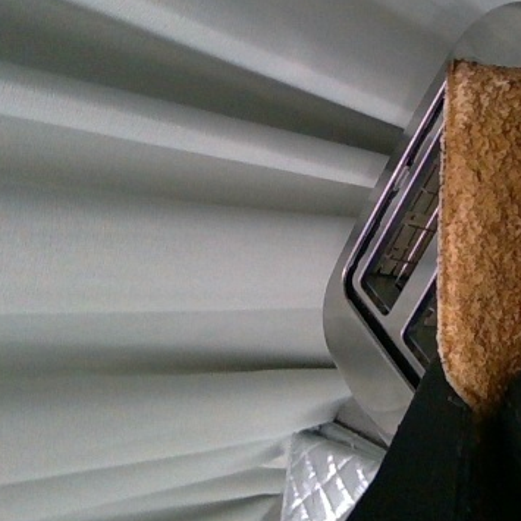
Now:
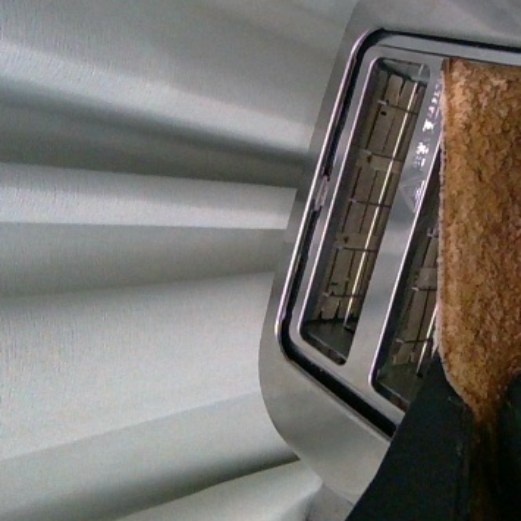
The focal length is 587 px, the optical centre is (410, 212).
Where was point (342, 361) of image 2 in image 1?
[386, 312]
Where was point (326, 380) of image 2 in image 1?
[371, 322]
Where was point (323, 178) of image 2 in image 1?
[405, 167]
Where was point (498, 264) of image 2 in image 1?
moved
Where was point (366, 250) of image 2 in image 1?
[426, 229]
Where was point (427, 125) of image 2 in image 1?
hidden
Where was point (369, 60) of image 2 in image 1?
hidden
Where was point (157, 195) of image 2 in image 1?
[277, 145]
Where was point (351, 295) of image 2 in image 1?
[406, 261]
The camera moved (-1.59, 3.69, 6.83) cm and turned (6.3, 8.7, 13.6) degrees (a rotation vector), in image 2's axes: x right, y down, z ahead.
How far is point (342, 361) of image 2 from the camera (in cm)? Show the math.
In image 1: (386, 312)
Lens distortion: small
Without the rotation = (386, 312) rotated by (-6.3, -8.7, -13.6) degrees = (328, 395)
Parallax in y = 395 - 361 = 34 px
Pixels from centre = 395 - 212 = 183 px
Depth = (focal length · move down - pixels from centre · move ahead) / parallax = (587 · 3.69 - 183 · 6.83) / 34 = (2166.03 - 1249.89) / 34 = 916.14 / 34 = 26.9 cm
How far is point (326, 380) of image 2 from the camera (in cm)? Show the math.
In image 1: (371, 322)
Lens distortion: small
Without the rotation = (371, 322) rotated by (-6.3, -8.7, -13.6) degrees = (315, 410)
Parallax in y = 410 - 380 = 30 px
Pixels from centre = 410 - 212 = 198 px
Depth = (focal length · move down - pixels from centre · move ahead) / parallax = (587 · 3.69 - 198 · 6.83) / 30 = (2166.03 - 1352.34) / 30 = 813.69 / 30 = 27.1 cm
